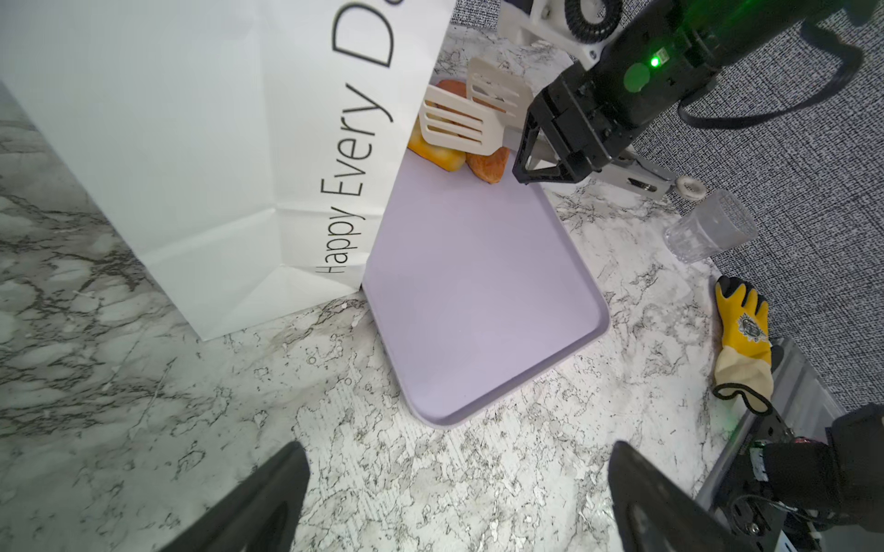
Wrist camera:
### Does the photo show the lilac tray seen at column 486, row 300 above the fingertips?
yep

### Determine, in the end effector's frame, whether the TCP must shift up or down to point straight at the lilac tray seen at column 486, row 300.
down

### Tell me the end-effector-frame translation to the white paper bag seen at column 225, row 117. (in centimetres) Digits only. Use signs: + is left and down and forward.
7.3, -8.8, 5.1

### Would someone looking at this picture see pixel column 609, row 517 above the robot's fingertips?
nope

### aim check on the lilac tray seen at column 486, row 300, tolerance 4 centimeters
nope

